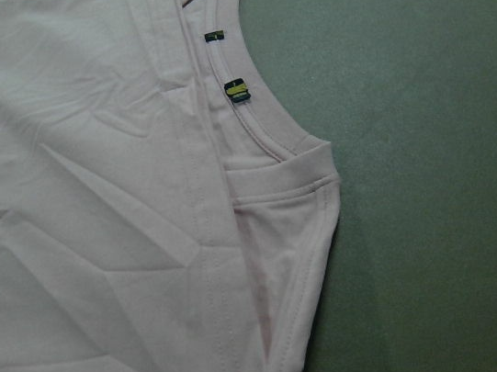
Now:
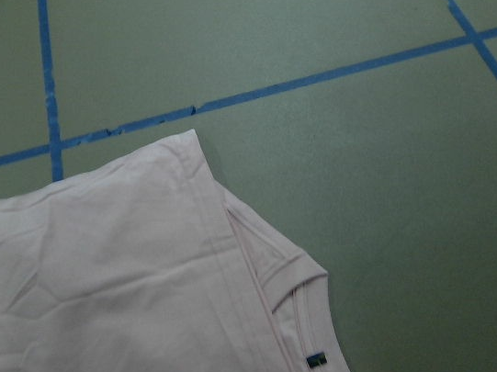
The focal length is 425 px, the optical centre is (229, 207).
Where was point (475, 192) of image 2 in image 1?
out of view
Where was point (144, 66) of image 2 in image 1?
out of view
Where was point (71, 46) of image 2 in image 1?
out of view
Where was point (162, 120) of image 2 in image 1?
out of view
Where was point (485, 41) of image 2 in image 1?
out of view
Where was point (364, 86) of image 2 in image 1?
out of view
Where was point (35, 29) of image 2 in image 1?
out of view
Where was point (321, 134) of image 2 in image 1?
out of view
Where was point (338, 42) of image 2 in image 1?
out of view
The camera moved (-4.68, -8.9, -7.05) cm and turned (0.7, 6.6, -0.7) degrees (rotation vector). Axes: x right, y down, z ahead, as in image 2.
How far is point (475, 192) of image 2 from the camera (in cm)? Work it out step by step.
Match in image 1: out of view, so can't triangulate
Estimated depth ≈ 32.4 cm
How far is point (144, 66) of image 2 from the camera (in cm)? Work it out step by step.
Match in image 1: out of view, so can't triangulate
Estimated depth ≈ 40.9 cm
